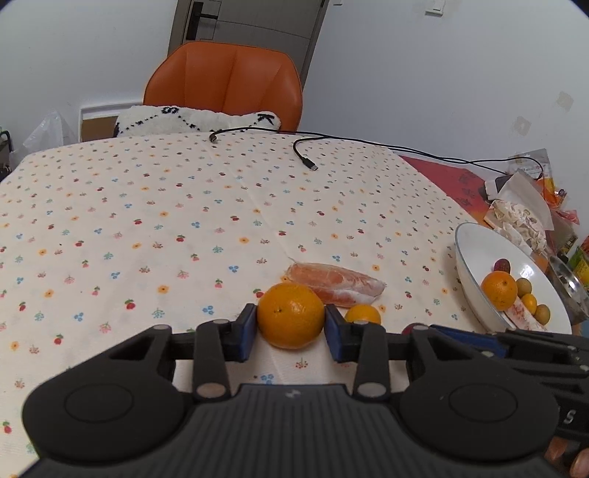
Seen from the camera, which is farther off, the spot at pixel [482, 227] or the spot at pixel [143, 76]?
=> spot at pixel [143, 76]
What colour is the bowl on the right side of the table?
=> White
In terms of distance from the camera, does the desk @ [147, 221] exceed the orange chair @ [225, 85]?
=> No.
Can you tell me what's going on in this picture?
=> A black gripper holds a round fruit between its jaws over a cloth-covered table, with a wrapped item, a cable and a bowl of fruit nearby and a chair at the far side.
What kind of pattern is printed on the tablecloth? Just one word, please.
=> Floral
